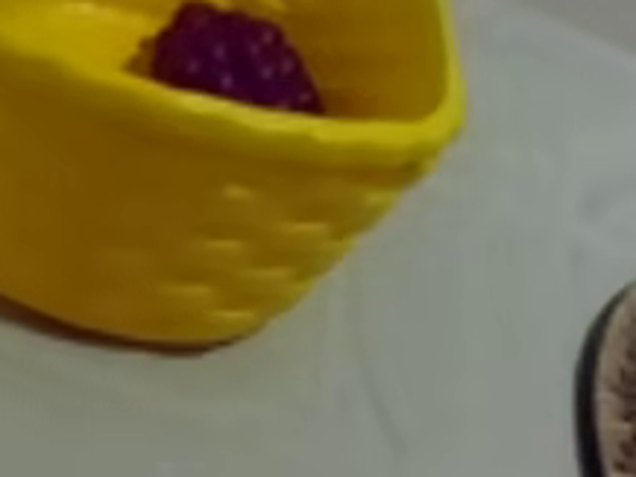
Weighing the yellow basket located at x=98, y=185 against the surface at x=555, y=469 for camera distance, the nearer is the yellow basket located at x=98, y=185.
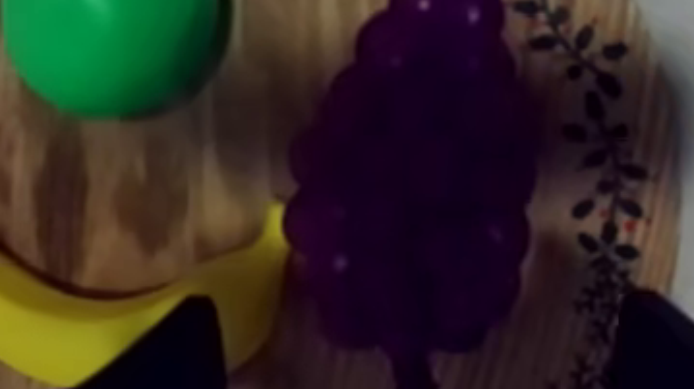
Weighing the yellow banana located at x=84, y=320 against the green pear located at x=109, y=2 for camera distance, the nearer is the green pear.
